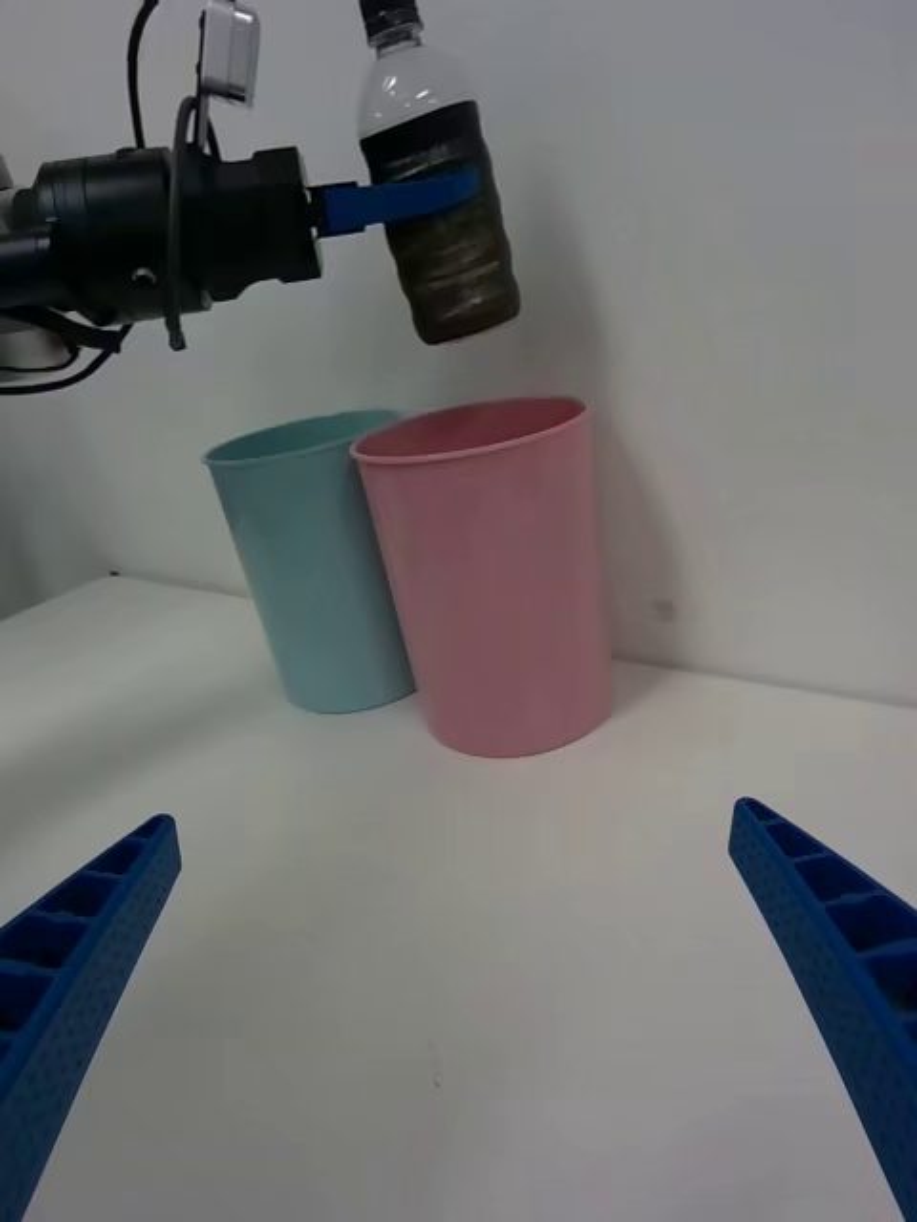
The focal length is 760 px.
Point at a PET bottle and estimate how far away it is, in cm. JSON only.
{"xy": [457, 272], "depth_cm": 39.7}
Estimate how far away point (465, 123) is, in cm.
36.9
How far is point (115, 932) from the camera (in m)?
0.119
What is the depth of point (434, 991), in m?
0.368
